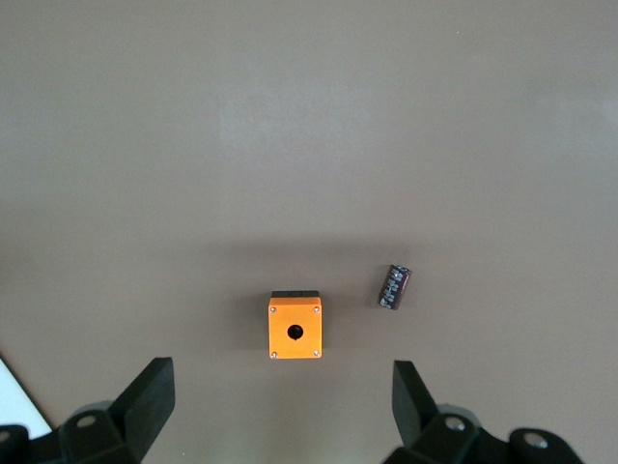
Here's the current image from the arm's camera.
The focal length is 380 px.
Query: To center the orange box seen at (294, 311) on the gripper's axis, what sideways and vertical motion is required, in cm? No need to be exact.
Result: 1 centimetre to the left / 8 centimetres down.
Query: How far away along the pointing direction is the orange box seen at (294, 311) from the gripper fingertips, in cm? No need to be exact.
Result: Around 33 centimetres.
